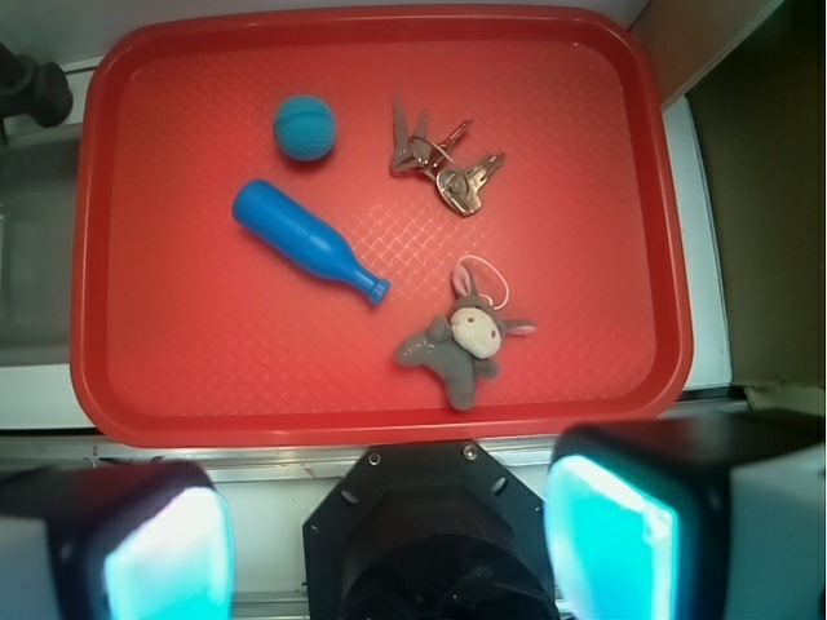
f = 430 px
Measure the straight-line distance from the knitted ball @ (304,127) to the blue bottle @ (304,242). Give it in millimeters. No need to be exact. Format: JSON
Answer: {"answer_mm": 69}
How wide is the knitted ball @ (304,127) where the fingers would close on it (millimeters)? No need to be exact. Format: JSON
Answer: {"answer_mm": 37}
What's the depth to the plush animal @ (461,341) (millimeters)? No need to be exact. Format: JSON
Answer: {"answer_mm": 238}
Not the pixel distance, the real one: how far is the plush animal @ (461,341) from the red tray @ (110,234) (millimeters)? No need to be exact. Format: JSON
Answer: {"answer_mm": 247}
